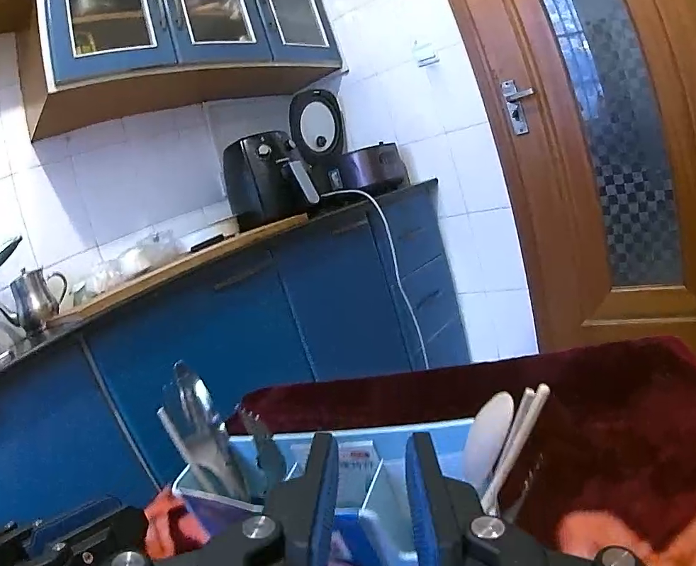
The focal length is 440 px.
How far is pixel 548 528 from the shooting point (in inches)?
9.30

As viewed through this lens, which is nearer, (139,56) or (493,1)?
(139,56)

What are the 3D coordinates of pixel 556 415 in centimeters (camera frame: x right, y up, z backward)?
(19.3, -11.8, -35.5)

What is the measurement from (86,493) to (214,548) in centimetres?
76.3

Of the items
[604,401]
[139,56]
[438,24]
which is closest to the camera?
[604,401]

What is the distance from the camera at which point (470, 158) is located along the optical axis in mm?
1423

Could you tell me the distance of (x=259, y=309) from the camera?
0.949 metres

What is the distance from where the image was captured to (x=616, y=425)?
0.997ft

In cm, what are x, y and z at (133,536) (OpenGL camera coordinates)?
(-10.1, -11.3, -15.7)

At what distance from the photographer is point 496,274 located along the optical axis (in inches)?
59.65

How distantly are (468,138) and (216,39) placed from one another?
2.897 ft

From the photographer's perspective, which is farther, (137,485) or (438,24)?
(438,24)

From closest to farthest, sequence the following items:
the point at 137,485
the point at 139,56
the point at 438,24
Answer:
the point at 137,485
the point at 139,56
the point at 438,24

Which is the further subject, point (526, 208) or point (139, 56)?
point (526, 208)

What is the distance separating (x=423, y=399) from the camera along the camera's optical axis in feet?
1.518

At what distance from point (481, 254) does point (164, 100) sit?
3.993 feet

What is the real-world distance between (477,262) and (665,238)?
68.7 cm

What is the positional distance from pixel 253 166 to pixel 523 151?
834 millimetres

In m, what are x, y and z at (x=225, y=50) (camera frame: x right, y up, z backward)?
(-0.372, 0.713, -1.152)

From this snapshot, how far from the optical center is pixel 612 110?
1.057 m

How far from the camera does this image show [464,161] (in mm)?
1440

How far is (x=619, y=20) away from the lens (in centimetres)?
93.1

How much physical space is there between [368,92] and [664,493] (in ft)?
5.281
